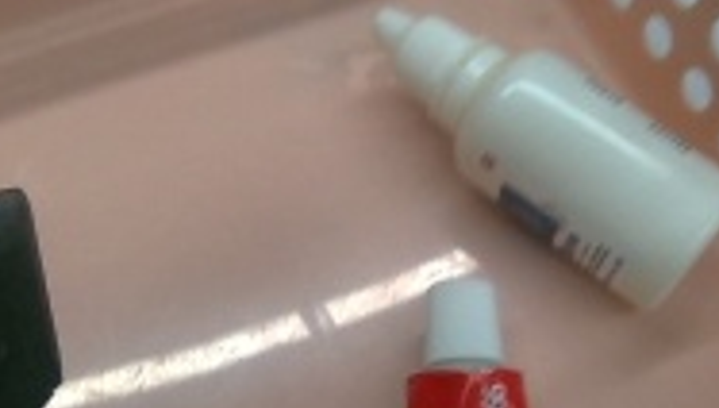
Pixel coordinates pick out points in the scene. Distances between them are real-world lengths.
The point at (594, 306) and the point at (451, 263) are 1.2 inches apart.
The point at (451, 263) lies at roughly 6.9 inches from the camera.
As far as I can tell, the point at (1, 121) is 7.5 inches from the camera.
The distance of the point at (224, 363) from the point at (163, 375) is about 0.5 inches.
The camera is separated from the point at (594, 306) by 6.7 inches.
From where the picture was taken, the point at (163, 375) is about 6.4 inches away.
